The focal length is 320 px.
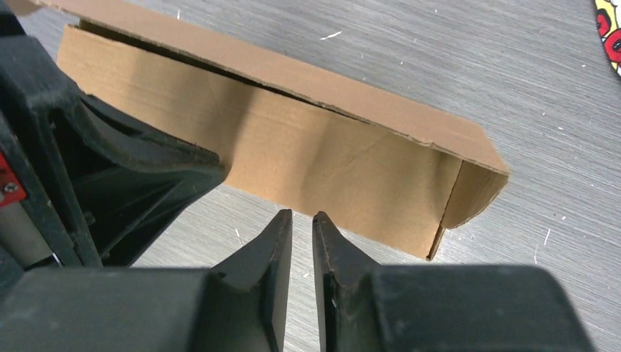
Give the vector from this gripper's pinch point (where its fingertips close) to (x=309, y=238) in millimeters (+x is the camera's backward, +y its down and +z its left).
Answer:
(-216, 49, -6)

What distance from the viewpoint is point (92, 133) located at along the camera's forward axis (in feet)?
0.262

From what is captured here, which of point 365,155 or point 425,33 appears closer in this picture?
point 365,155

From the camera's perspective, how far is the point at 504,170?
11.1cm

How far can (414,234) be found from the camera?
171 mm

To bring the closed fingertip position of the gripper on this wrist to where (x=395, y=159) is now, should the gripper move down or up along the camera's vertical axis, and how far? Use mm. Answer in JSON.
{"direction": "up", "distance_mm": 29}

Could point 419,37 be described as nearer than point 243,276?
No

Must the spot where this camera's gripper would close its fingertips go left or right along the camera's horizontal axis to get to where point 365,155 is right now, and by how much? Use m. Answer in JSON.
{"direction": "right", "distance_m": 0.035}

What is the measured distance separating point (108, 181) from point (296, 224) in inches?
10.48

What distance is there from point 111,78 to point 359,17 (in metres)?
0.261

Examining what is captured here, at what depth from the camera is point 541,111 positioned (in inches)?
12.64

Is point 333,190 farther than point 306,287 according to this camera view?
No

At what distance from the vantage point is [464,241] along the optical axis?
1.110 ft

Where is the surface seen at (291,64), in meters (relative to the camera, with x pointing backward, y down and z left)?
(-0.162, -0.059, 0.008)

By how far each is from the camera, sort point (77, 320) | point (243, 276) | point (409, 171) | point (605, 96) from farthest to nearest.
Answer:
point (605, 96) → point (409, 171) → point (243, 276) → point (77, 320)

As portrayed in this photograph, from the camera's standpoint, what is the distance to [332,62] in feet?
1.156

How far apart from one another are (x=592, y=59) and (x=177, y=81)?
386mm

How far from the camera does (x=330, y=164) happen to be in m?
0.176

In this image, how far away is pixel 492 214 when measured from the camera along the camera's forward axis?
0.333 metres

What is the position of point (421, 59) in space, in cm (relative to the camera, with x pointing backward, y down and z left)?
(-33.7, -12.9, -12.3)

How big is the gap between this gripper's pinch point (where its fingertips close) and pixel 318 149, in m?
0.046

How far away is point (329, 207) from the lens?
0.582ft

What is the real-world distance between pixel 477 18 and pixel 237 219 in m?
0.342

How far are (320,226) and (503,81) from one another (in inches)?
12.22

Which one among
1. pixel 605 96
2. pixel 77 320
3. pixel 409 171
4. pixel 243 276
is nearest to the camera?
pixel 77 320

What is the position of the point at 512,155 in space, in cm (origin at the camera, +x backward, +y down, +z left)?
(-32.8, -2.5, -21.5)

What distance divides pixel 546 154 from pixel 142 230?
1.219 ft
